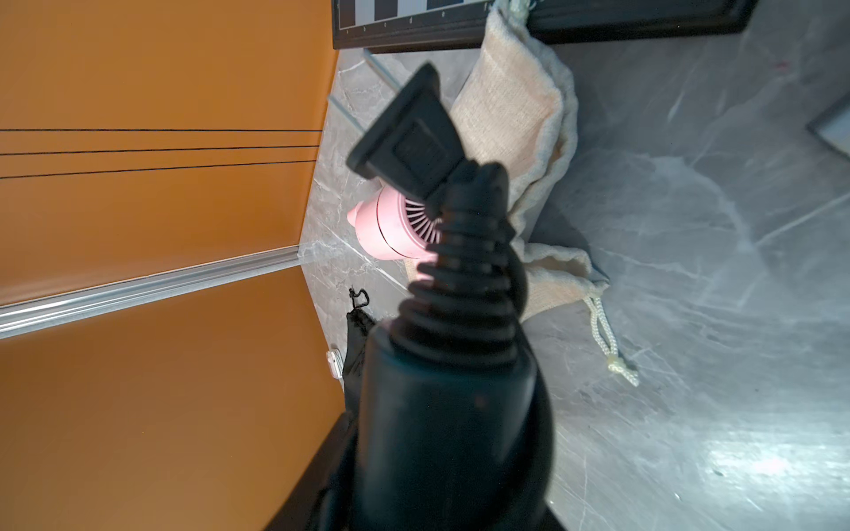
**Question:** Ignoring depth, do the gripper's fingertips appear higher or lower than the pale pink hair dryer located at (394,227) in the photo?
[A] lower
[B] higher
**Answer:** A

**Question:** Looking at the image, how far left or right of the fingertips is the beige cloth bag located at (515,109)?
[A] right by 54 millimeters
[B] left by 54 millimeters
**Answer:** A

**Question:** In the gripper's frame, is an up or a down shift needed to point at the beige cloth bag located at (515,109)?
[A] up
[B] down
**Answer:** A

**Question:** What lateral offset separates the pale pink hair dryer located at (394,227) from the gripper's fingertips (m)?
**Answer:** left by 0.017 meters

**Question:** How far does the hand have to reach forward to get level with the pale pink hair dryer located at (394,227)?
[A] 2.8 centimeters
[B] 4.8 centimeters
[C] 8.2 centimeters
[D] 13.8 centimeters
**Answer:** D

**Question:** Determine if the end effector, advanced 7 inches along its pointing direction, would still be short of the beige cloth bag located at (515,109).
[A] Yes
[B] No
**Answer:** B

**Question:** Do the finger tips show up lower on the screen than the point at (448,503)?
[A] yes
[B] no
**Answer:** B

